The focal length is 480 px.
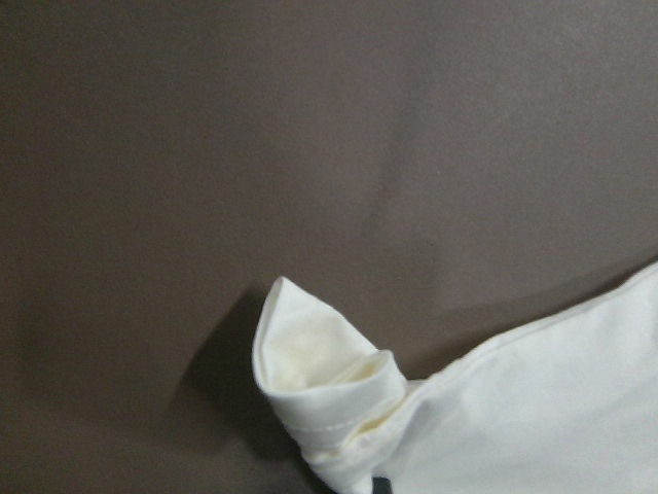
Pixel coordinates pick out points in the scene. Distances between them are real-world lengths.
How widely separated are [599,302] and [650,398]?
0.124 ft

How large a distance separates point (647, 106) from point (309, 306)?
0.439 ft

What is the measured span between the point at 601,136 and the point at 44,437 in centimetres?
20.2

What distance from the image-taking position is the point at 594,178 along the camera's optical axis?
0.163m

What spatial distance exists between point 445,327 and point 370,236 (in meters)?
0.040

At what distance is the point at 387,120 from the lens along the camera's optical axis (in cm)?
14.9

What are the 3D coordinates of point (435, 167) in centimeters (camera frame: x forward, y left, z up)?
(15.3, -3.4, 2.6)

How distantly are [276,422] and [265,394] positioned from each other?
0.030 meters

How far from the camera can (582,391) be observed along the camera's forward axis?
160 millimetres

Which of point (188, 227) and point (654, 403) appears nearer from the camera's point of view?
point (188, 227)

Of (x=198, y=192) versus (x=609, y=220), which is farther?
(x=609, y=220)

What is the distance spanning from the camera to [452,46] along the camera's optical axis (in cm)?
15.0

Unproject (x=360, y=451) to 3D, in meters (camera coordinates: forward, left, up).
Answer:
(0.139, -0.009, -0.058)

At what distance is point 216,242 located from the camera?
145 millimetres

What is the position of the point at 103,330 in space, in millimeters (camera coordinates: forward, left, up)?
(142, 67, -24)

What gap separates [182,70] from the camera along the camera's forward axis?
13.9cm

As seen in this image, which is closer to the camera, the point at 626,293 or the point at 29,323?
the point at 29,323

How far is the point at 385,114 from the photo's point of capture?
0.490 feet

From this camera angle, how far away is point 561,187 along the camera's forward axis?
161 mm

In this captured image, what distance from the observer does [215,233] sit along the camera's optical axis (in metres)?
0.144

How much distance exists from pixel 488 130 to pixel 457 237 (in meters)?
0.036
